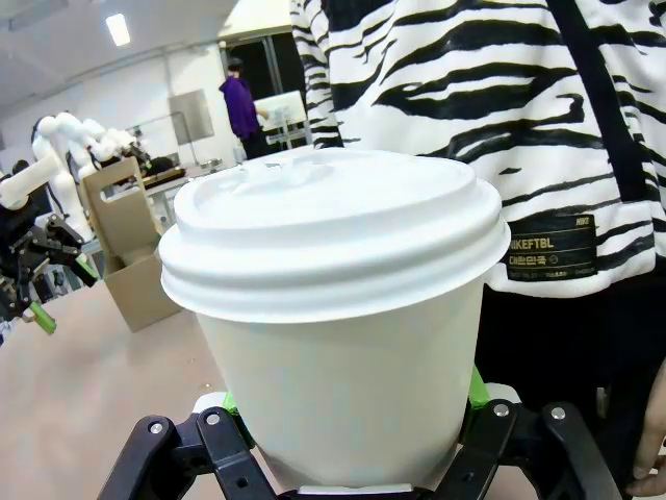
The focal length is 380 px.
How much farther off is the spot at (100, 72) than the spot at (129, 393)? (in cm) 421.3 centimeters.
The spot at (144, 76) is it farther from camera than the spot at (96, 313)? Yes.
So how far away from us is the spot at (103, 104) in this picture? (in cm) 472.9 centimeters.
